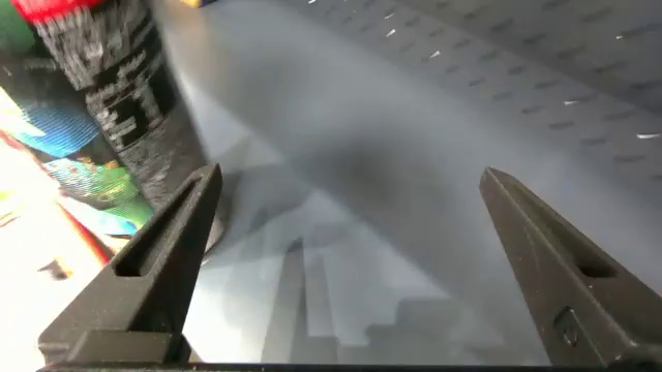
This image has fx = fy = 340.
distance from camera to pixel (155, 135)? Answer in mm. Roughly 128 mm
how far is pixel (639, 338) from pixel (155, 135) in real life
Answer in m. Roughly 0.147 m
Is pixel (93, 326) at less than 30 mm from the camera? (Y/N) N
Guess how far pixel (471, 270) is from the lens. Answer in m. Roughly 0.206 m
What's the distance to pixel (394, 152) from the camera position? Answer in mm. Roughly 263 mm
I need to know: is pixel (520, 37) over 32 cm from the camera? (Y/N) N
